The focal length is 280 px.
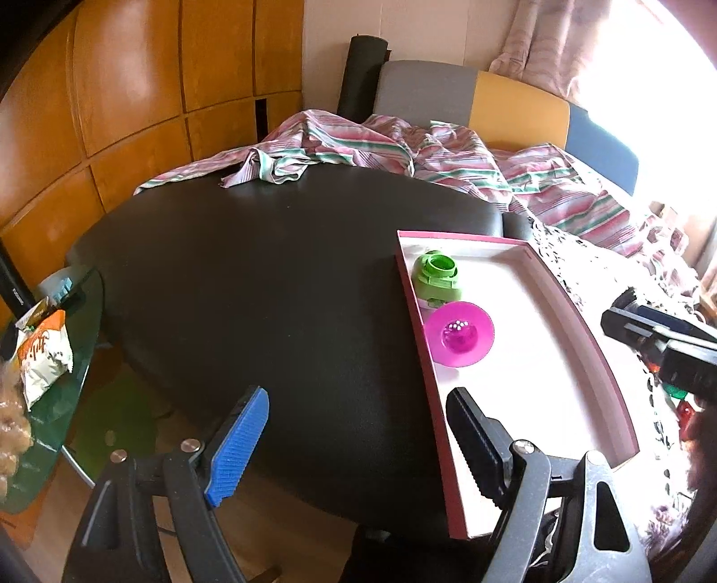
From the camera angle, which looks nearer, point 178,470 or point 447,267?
point 178,470

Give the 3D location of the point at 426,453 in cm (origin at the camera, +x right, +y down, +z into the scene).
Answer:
(5.1, 10.0, 17.7)

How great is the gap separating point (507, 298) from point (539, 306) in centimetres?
4.6

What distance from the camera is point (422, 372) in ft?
0.73

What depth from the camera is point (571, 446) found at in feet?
0.53

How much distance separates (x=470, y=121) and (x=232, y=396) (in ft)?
3.57

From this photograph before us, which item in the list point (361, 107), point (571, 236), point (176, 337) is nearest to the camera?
point (176, 337)

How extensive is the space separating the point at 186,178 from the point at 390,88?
832mm

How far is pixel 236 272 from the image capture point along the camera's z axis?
0.988 feet

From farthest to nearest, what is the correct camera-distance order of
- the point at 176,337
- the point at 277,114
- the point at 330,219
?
the point at 277,114 > the point at 330,219 > the point at 176,337

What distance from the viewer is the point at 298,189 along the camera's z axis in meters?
0.46

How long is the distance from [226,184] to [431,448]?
0.58 meters

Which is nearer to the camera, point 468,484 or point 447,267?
point 468,484

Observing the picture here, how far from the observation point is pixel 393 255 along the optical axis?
1.094 feet

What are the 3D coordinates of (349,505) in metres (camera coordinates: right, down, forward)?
(-0.004, 0.126, 0.150)

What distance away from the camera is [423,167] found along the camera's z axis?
2.120ft

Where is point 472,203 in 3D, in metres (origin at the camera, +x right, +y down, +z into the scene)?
(0.227, -0.215, 0.473)

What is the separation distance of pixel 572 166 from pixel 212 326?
3.258 ft

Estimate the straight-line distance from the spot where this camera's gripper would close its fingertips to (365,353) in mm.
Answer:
105

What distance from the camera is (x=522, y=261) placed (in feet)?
1.05

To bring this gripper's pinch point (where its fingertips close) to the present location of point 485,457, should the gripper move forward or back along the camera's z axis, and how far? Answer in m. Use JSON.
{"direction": "back", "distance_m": 0.058}

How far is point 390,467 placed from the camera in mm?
169

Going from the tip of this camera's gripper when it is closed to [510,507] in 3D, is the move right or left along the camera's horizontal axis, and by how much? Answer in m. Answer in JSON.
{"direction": "right", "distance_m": 0.038}

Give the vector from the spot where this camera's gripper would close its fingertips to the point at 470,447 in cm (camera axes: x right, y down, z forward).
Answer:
(4.1, 1.3, -4.6)

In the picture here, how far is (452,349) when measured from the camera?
212 mm

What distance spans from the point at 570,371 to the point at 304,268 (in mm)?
313
